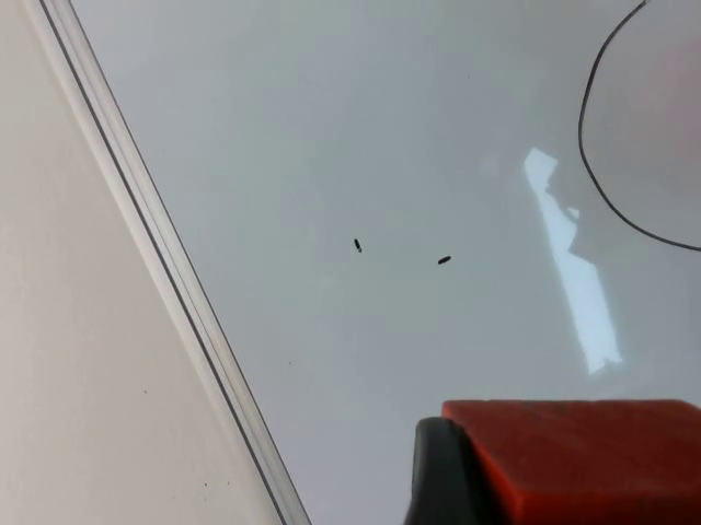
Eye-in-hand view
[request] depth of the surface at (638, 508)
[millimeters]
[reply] 92 millimeters
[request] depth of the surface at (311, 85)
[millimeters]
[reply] 290 millimeters
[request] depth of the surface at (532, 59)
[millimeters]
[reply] 293 millimeters
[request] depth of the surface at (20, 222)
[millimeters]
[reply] 290 millimeters
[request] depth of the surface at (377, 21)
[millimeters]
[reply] 290 millimeters
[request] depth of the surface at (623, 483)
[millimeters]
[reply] 96 millimeters
